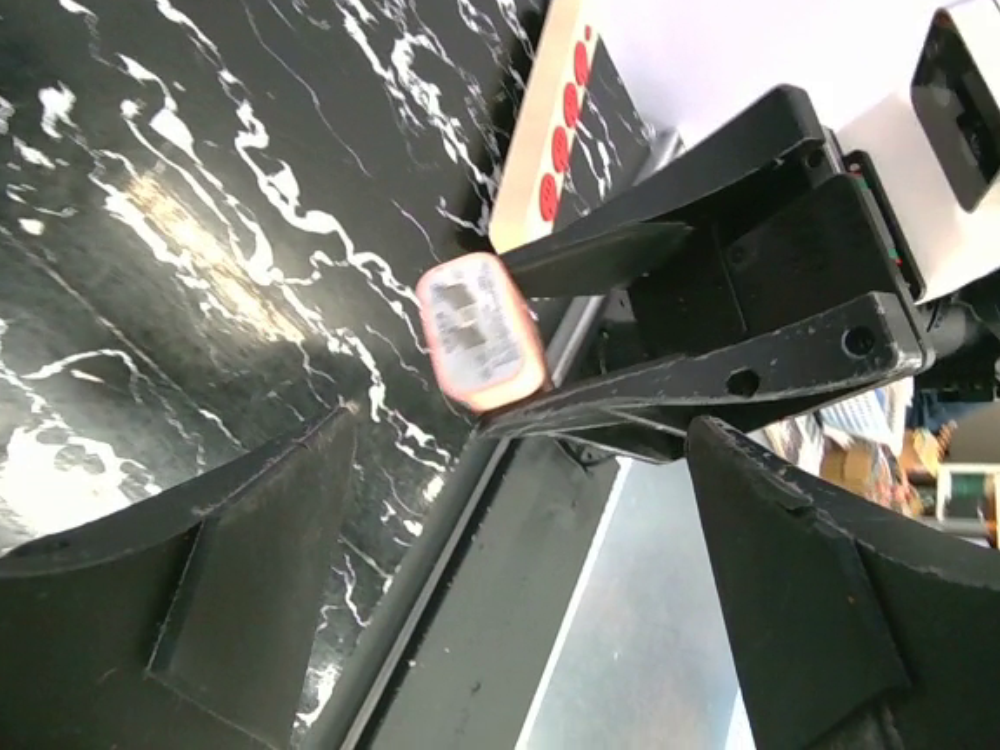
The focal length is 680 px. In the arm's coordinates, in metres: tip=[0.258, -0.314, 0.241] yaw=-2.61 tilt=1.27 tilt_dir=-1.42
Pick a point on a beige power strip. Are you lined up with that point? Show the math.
Beige power strip: at (524, 211)
Going straight down, the gripper lands at: (112, 452)
Error right in the image ≈ 0.221 m
Error up in the image ≈ 0.176 m
Image right, in the arm's axes = (cos(yaw), sin(yaw)) = (cos(-2.61), sin(-2.61)) = (-0.862, -0.507)
Image up, in the arm's axes = (-sin(yaw), cos(yaw)) = (0.507, -0.862)
Move = error right × image right + error up × image up = 0.221 × (-0.862, -0.507) + 0.176 × (0.507, -0.862) = (-0.101, -0.264) m
Target = tip + move = (0.258, -0.314) + (-0.101, -0.264) = (0.157, -0.578) m
Distance to move = √((-0.101)² + (-0.264)²) = 0.283 m
Lined up (within 0.02 m)? 0.283 ≥ 0.02, so no
